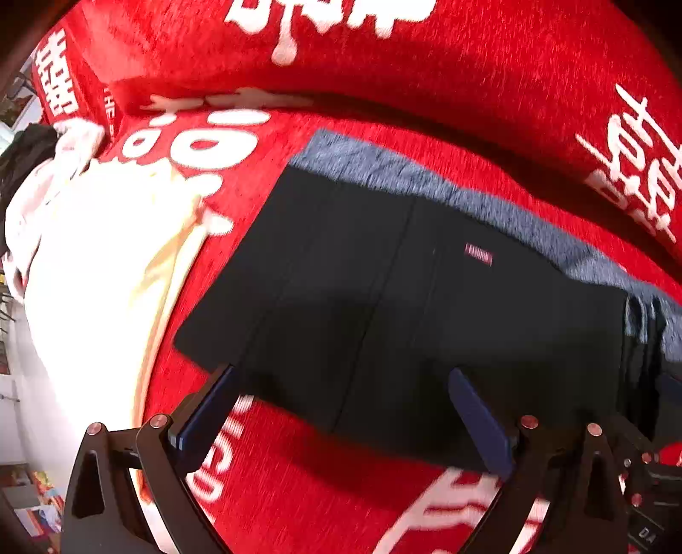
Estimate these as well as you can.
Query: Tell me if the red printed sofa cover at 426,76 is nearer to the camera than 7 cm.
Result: No
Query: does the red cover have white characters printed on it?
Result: Yes, white characters on red
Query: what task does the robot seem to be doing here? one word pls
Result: Folding
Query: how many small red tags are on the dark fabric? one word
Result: One
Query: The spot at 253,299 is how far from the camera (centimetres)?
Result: Approximately 14.3 cm
